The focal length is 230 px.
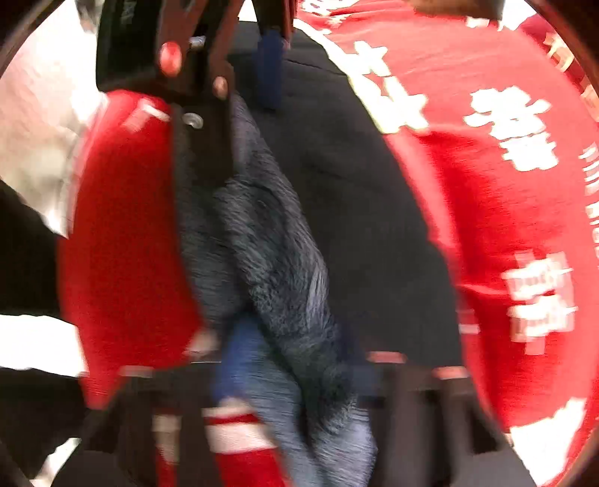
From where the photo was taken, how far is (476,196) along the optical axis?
0.820 ft

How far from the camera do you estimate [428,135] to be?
286mm

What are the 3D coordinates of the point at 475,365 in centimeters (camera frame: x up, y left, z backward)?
(-14.8, -24.7, -21.6)

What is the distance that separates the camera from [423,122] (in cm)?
28.4

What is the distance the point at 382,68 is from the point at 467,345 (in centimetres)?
49.0

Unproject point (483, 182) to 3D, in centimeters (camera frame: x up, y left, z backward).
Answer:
(10.8, -27.4, -23.7)

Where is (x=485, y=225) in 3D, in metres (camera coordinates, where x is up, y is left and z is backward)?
(0.046, -0.276, -0.247)

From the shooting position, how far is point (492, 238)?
241 millimetres

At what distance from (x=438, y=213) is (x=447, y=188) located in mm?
78

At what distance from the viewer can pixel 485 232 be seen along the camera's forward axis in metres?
0.248

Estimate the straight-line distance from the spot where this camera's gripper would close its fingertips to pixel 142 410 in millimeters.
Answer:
97

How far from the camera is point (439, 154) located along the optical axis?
280mm

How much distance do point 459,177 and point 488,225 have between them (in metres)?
0.083

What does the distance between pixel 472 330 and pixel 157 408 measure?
0.350 metres

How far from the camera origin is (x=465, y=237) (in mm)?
271

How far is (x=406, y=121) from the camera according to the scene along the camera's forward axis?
0.972 feet

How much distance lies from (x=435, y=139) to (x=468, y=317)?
0.272 m

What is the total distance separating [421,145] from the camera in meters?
0.287
